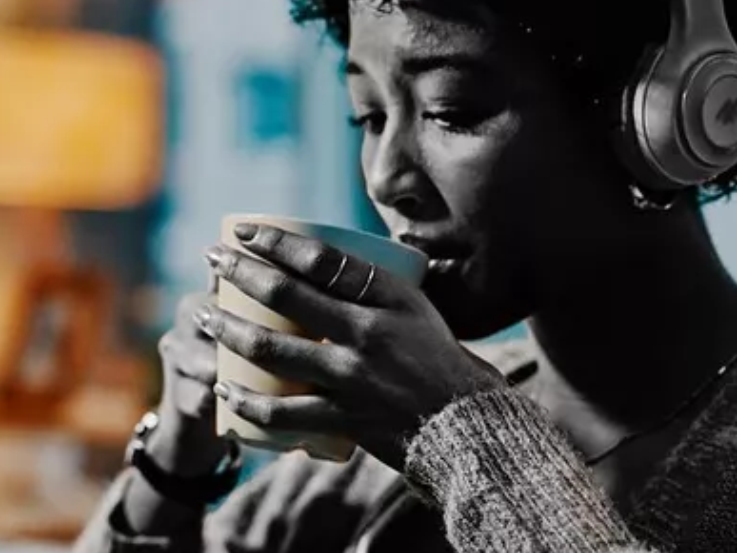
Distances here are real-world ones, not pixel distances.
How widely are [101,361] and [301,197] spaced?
2.36 feet

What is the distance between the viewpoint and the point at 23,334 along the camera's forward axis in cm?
285

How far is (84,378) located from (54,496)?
381 millimetres

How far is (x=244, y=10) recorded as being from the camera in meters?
3.57

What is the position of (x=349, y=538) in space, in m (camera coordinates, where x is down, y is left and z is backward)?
(0.17, 0.01, -1.21)

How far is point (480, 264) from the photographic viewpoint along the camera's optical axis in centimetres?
101

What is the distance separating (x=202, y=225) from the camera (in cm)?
361

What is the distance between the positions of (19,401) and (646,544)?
6.42ft

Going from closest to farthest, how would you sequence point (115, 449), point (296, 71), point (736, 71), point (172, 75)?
point (736, 71)
point (115, 449)
point (296, 71)
point (172, 75)

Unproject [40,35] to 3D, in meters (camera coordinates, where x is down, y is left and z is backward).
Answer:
(-0.43, 0.59, -3.34)

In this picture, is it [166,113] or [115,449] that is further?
[166,113]

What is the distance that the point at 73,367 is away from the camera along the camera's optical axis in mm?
2860

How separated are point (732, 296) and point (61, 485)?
64.3 inches

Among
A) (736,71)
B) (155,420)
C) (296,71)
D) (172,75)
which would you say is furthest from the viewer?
(172,75)

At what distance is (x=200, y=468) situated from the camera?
1179 mm

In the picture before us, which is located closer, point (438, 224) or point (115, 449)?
point (438, 224)

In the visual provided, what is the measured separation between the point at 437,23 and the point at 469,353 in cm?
19

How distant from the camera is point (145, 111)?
319 cm

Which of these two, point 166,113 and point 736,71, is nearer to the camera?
point 736,71

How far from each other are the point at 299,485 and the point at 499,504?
0.38 metres

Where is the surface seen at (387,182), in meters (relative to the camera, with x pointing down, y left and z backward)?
(-0.05, -0.01, -1.02)

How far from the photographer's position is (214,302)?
102 cm

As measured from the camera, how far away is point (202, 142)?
3.63 metres
